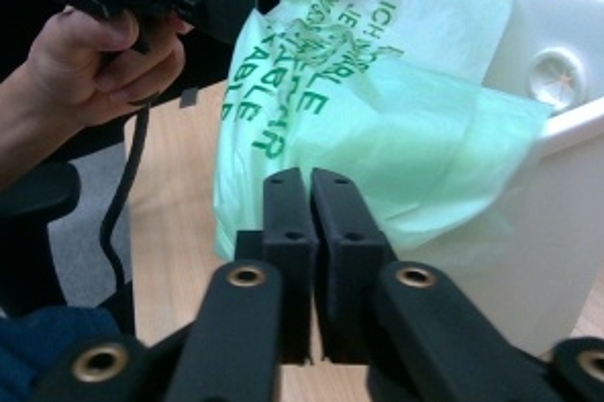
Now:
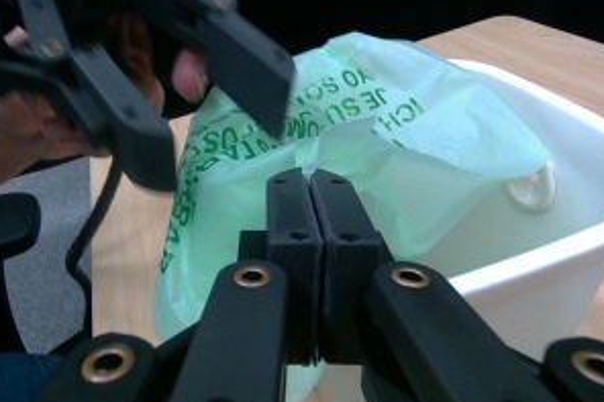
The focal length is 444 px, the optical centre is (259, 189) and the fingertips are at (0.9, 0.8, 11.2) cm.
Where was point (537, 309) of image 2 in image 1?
[559, 188]
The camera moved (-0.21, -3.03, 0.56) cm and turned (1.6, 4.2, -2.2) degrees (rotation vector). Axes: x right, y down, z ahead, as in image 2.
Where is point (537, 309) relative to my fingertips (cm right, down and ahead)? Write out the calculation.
Match in image 1: (559, 188)
Lens distortion: small
With the camera's turn undone = (559, 188) rotated by (-1.6, -4.2, 2.2) degrees = (514, 211)
Disparity in y = 211 − 309 = -98 px
Pixels from centre = 211 − 189 = 22 px
Depth = (focal length × move down − pixels from centre × move ahead) / disparity = (444 × (-3.03) − 22 × 0.56) / (-98) = (-1345.32 − 12.32) / (-98) = -1357.64 / (-98) = 13.9 cm
Right of the camera = (x − centre x) × depth / focal length = (537 − 259) × 13.9 / 444 = 8.7 cm
Down from the camera = (y − centre y) × depth / focal length = (309 − 189) × 13.9 / 444 = 3.8 cm
From the fingertips = (right, down, depth) − fingertips = (8.7, 3.8, 13.9) − (0.9, 0.8, 11.2) = (7.8, 3.0, 2.7) cm
Would the fingertips close on that exact spot? no
